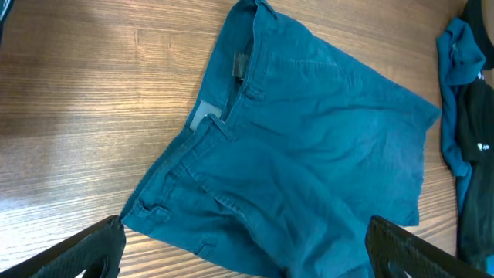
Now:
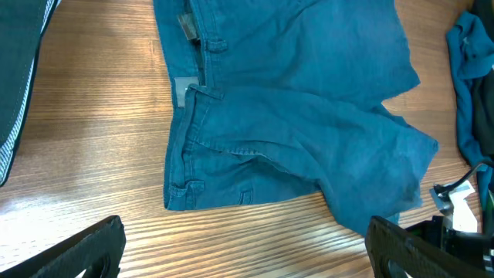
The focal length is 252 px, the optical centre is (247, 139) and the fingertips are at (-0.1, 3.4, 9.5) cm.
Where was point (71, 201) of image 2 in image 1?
[40, 205]
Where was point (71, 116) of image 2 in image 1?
[42, 111]
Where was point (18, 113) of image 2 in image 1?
out of view
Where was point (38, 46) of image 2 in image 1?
[1, 28]
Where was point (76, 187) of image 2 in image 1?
[46, 189]
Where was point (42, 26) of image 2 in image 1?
[3, 8]
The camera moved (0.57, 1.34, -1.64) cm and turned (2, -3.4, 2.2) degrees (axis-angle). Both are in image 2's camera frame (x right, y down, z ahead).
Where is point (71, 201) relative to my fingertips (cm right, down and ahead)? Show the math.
Same point in image 1: (40, 205)
Lens distortion: small
With the camera's turn undone = (40, 205) rotated by (-2, 3.4, -2.2) degrees = (65, 219)
Parallax in y = 219 - 201 = 18 px
Pixels from centre = 219 - 139 = 80 px
Depth = (focal length × move down - pixels from centre × move ahead) / parallax = (252 × 1.34 - 80 × (-1.64)) / 18 = (337.68 - (-131.2)) / 18 = 468.88 / 18 = 26.0 cm
Right of the camera ≈ -18.4 cm
Down from the camera ≈ 6.5 cm
Offset = (right, down, depth) - fingertips = (-18.4, 6.5, 26.0) - (-0.1, 3.4, 9.5) = (-18.3, 3.1, 16.5) cm
Is that point where the fingertips would close? no
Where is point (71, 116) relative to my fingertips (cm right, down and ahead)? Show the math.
Same point in image 1: (42, 111)
Lens distortion: small
With the camera's turn undone = (42, 111) rotated by (-2, 3.4, -2.2) degrees = (66, 128)
Parallax in y = 128 - 116 = 12 px
Pixels from centre = 128 - 139 = -11 px
Depth = (focal length × move down - pixels from centre × move ahead) / parallax = (252 × 1.34 - (-11) × (-1.64)) / 12 = (337.68 - 18.04) / 12 = 319.64 / 12 = 26.6 cm
Right of the camera ≈ -18.8 cm
Down from the camera ≈ -2.4 cm
Offset = (right, down, depth) - fingertips = (-18.8, -2.4, 26.6) - (-0.1, 3.4, 9.5) = (-18.7, -5.8, 17.1) cm
Is that point where the fingertips would close? no
